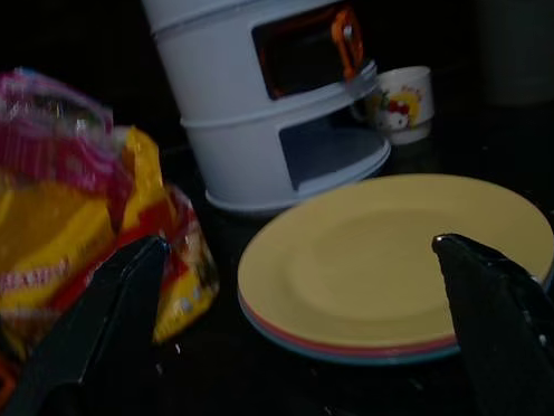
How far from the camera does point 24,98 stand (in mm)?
290

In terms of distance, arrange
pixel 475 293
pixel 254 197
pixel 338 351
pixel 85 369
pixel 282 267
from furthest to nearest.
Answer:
1. pixel 254 197
2. pixel 282 267
3. pixel 338 351
4. pixel 475 293
5. pixel 85 369

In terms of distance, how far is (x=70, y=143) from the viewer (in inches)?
11.97

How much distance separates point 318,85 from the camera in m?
0.458

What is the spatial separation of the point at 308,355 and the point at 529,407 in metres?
0.206

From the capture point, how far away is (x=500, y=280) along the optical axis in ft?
0.274

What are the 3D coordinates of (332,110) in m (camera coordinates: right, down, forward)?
(0.057, -0.101, 0.459)

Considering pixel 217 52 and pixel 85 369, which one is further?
pixel 217 52

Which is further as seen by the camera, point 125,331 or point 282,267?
point 282,267

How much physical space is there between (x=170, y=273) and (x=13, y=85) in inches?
6.72

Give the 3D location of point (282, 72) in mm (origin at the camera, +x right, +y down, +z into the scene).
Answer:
(6, -140, 458)

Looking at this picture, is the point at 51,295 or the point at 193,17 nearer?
the point at 51,295

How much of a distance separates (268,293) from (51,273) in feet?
0.484

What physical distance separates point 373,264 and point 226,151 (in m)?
0.208

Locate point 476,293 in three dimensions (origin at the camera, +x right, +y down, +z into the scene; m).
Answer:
(0.040, 0.017, 0.092)

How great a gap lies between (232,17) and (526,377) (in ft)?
1.308

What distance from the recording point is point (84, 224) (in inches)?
12.33

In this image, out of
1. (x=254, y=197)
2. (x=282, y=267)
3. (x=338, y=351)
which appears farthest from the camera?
(x=254, y=197)

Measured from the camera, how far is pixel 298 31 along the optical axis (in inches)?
17.41

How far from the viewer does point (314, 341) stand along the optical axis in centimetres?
26.9

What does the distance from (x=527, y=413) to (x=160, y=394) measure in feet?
0.884

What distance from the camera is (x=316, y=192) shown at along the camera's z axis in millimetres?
481

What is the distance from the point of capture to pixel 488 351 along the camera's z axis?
8.6 centimetres
